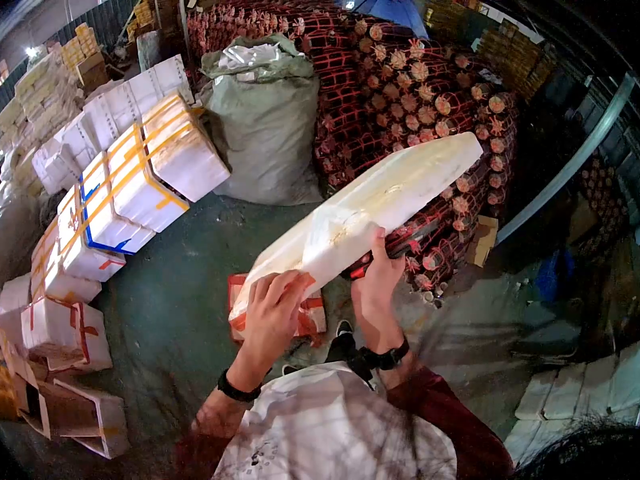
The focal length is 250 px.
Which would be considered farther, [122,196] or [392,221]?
[122,196]

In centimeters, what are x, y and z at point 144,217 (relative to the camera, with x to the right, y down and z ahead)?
(-105.8, -13.2, 120.3)

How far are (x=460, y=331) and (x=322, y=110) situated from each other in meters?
1.909

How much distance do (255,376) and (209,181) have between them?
1.301m

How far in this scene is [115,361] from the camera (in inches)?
45.52

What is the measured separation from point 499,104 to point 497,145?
1.099 feet

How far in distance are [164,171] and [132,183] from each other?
0.674ft

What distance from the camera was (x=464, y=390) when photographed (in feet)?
3.925

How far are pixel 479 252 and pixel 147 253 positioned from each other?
8.478 feet

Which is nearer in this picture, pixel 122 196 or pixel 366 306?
pixel 366 306

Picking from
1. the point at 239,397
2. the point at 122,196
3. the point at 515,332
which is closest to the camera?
the point at 239,397

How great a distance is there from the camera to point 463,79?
4.202 feet

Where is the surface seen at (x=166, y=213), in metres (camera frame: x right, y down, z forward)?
(-0.937, -0.157, 1.287)

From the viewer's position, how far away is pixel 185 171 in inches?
46.09

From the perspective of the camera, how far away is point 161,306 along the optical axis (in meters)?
1.436

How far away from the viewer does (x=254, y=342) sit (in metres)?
0.327

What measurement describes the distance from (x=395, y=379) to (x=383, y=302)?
143 millimetres

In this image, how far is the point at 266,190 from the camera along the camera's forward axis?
1595 millimetres

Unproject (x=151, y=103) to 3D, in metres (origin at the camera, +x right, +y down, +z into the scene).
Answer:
(-1.315, -1.060, 1.359)

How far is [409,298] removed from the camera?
1641 mm

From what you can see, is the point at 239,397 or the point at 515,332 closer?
the point at 239,397

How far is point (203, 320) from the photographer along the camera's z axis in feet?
4.967

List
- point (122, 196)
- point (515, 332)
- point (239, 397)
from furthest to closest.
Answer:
point (515, 332) → point (122, 196) → point (239, 397)
